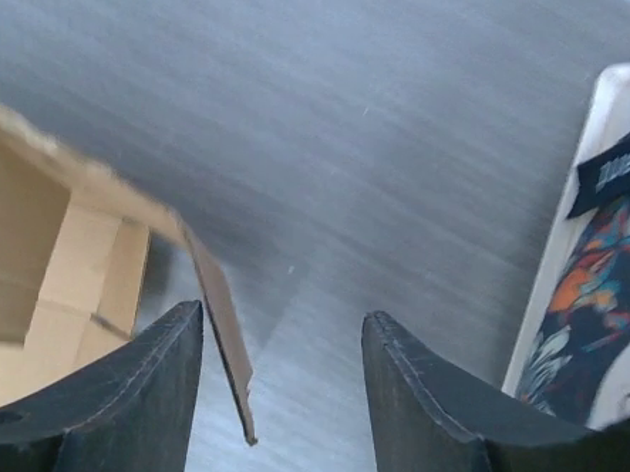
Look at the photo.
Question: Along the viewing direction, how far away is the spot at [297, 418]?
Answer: Around 32.3 centimetres.

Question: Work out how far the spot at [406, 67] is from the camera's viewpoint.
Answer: Around 35.3 centimetres.

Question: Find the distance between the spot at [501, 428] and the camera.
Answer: Around 7.0 centimetres.

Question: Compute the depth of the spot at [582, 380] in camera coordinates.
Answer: Around 22.8 centimetres.

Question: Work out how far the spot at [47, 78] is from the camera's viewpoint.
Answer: Around 32.2 centimetres.

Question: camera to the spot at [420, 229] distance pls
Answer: Around 34.4 centimetres.

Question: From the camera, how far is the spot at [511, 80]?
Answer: Around 36.2 centimetres.

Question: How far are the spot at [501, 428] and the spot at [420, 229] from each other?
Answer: Around 27.9 centimetres.

